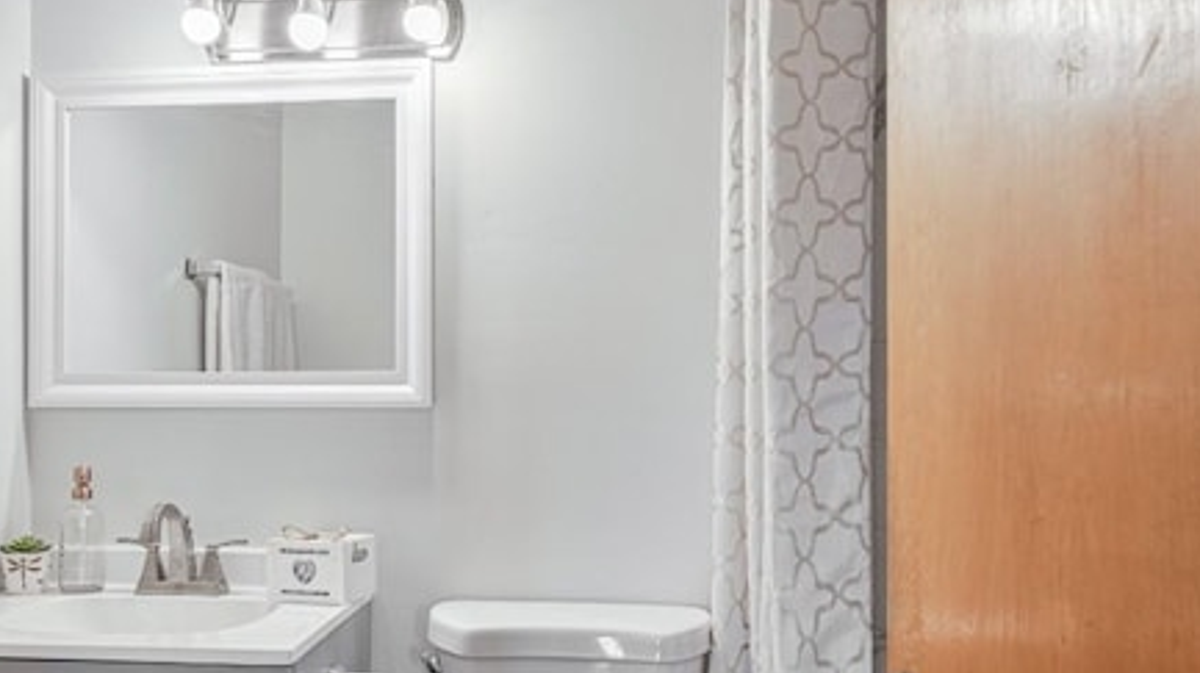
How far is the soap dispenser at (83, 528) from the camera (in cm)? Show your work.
Edge pixels: (79, 464), (79, 593)
Real size: about 22.8 cm
Size in the image = 593 - 464 = 129 px
Focal length: about 1100 px
Depth = focal length * real size / size in the image = 1100 * 22.8 / 129 = 194.4 cm
